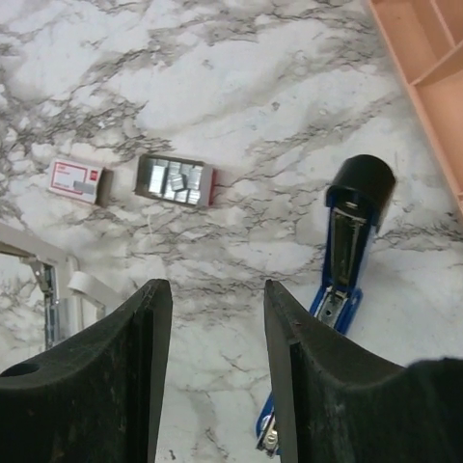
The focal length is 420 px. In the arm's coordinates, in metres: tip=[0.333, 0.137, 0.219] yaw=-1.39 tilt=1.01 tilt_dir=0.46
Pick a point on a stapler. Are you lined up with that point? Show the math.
Stapler: at (360, 190)
Going straight down, the gripper lands at: (327, 276)
Offset right in the image ≈ 0.045 m
Offset up in the image ≈ 0.040 m
Image right, in the arm's axes = (cos(yaw), sin(yaw)) = (cos(-1.39), sin(-1.39)) = (0.180, -0.984)
Image up, in the arm's axes = (-sin(yaw), cos(yaw)) = (0.984, 0.180)
Move = offset right × image right + offset up × image up = 0.045 × (0.180, -0.984) + 0.040 × (0.984, 0.180) = (0.047, -0.037) m
New position = tip + move = (0.333, 0.137) + (0.047, -0.037) = (0.380, 0.100) m
Distance to move = √(0.047² + (-0.037)²) = 0.060 m
Lined up (within 0.02 m)? 0.060 ≥ 0.02, so no
